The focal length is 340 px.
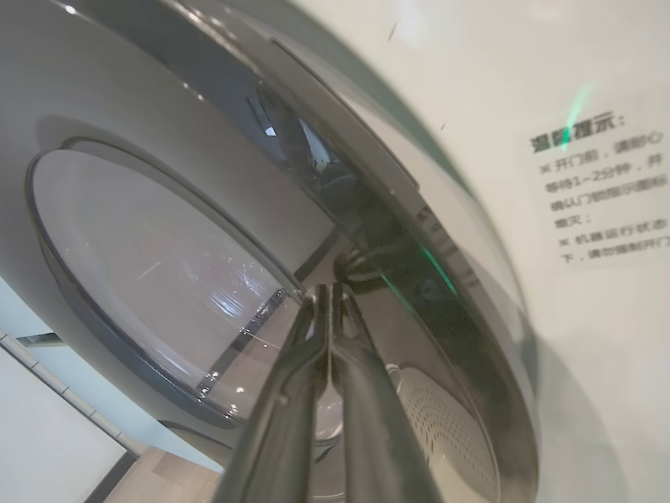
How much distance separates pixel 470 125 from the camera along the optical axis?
81mm

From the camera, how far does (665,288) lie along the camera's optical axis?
8.9cm

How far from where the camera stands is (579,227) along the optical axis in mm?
86

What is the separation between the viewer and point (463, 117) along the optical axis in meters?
0.081

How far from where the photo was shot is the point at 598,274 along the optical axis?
0.302 feet

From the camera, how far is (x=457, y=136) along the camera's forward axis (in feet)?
0.275

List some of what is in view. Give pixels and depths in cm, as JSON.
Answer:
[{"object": "printed notice", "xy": [606, 188], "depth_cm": 7.9}]

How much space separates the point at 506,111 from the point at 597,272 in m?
0.052

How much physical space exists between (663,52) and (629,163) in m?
0.023

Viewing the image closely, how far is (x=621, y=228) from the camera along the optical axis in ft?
0.274

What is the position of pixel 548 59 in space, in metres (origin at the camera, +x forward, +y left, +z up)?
(0.068, -0.044, 0.039)

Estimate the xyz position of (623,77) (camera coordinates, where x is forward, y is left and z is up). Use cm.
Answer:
(6.6, -5.8, 3.5)

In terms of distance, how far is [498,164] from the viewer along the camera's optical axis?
0.083 metres
